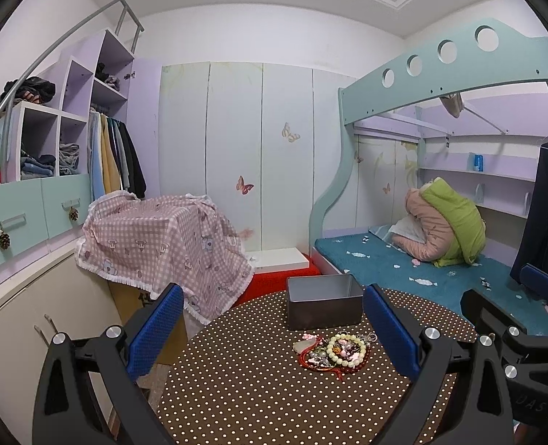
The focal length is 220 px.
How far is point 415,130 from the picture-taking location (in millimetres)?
1671

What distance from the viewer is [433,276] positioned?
101.7 centimetres

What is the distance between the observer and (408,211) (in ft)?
4.780

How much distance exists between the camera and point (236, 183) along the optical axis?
155.6 centimetres

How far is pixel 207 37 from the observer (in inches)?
48.68

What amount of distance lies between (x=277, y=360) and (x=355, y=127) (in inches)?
67.88

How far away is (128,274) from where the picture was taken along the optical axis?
2.701ft

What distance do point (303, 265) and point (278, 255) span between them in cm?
22.5

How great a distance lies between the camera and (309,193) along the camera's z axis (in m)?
1.669

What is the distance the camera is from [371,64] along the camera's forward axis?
152.4 cm

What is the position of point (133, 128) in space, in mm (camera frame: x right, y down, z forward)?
(-971, -648, 1225)

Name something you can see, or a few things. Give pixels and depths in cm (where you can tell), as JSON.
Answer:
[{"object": "open grey metal tin", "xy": [324, 306], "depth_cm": 36.5}, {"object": "pale bead bracelet", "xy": [346, 349]}, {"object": "round dotted table", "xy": [266, 396], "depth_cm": 23.4}, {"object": "red stool", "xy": [277, 279], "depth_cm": 138.2}]

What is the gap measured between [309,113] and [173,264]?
139.1 centimetres

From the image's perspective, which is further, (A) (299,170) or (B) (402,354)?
(A) (299,170)

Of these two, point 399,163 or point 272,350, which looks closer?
point 272,350

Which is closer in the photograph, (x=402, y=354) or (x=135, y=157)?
(x=402, y=354)

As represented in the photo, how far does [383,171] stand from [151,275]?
6.054 ft

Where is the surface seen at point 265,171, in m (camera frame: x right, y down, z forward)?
(-0.057, -0.368, 1.575)
